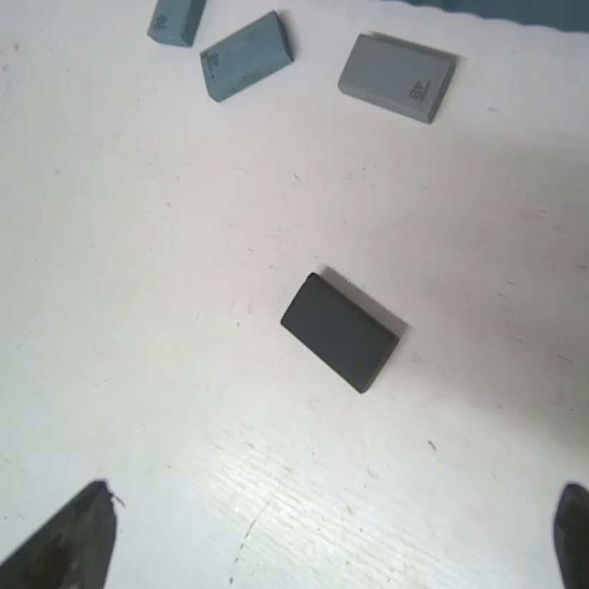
- Is it false or true that the blue erasers lies on the side of the black eraser opposite the left?
- false
- In the camera image, is it false that the black eraser isn't on the blue erasers's left?
- no
